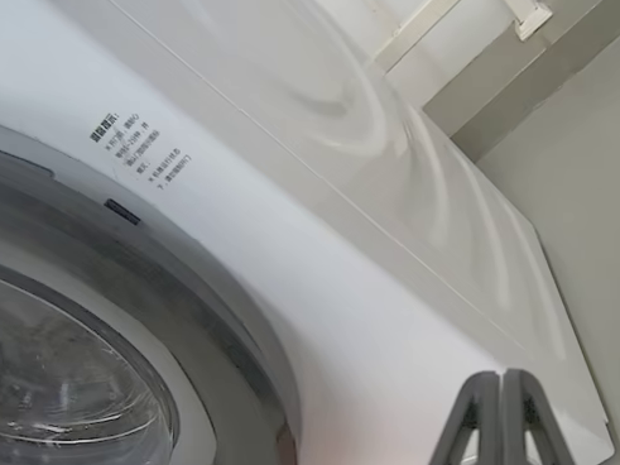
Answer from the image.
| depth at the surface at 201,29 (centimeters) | 48.7 |
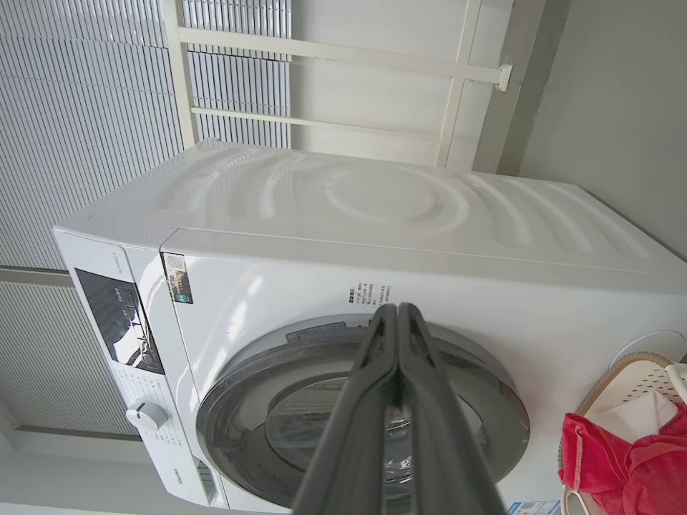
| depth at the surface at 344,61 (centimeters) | 110.1 |
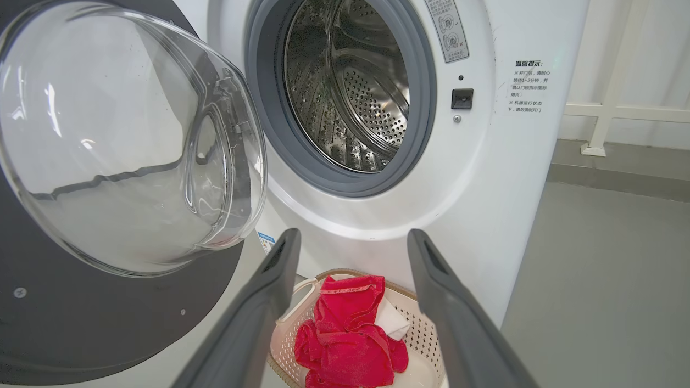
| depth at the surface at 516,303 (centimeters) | 59.2 |
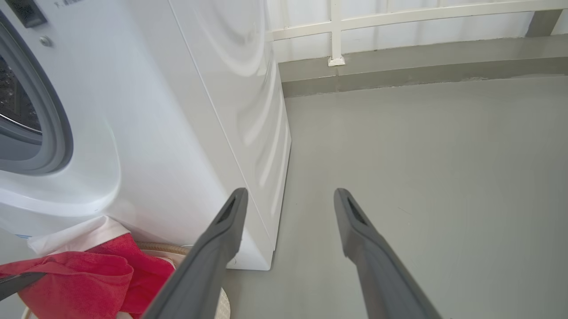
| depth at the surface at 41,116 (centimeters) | 22.6 |
